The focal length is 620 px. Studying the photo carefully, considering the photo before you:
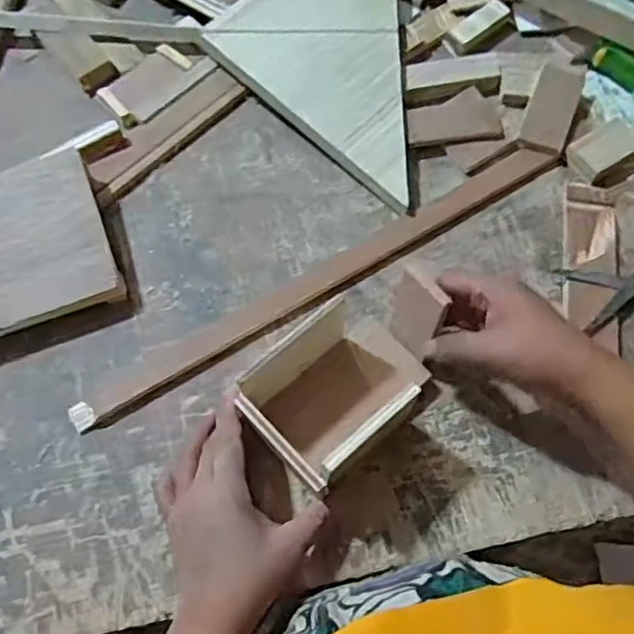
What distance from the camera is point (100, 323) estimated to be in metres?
0.51

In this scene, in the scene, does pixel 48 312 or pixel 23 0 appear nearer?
pixel 48 312

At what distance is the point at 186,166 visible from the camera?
22.43 inches

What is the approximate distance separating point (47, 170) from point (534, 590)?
0.47 metres

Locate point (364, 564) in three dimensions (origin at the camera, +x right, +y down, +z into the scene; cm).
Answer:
(3.4, 17.7, 43.2)

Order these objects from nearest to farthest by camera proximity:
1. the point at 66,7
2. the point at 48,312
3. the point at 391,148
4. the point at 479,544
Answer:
the point at 479,544, the point at 48,312, the point at 391,148, the point at 66,7

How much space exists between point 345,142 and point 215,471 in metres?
0.31

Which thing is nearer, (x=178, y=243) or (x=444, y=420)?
(x=444, y=420)

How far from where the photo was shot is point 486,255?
0.53 metres

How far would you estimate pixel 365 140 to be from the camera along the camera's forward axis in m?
0.55

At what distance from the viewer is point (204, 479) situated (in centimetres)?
41.0

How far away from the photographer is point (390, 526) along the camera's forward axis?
1.449 feet

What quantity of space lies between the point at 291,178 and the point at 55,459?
0.31 m

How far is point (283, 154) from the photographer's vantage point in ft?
1.89

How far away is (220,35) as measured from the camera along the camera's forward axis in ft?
1.94

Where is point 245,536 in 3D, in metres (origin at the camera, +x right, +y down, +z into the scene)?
(-0.045, 0.139, 0.385)

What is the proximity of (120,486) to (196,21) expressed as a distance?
1.486 ft

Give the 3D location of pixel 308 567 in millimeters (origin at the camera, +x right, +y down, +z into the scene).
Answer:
(-6, 179, 434)

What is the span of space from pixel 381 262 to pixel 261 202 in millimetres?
119

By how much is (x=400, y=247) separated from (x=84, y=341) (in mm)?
271

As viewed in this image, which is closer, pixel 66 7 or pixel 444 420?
pixel 444 420

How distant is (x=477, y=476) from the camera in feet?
1.50

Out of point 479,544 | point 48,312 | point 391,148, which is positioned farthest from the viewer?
point 391,148
